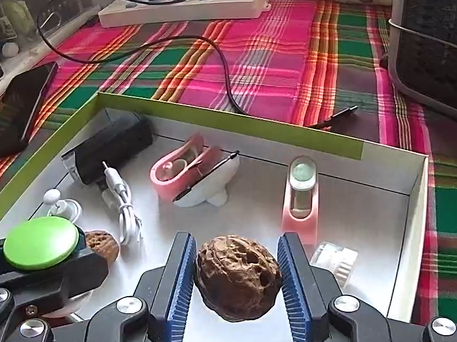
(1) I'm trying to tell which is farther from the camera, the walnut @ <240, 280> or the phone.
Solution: The phone is deeper.
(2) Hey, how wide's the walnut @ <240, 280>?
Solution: 0.028 m wide.
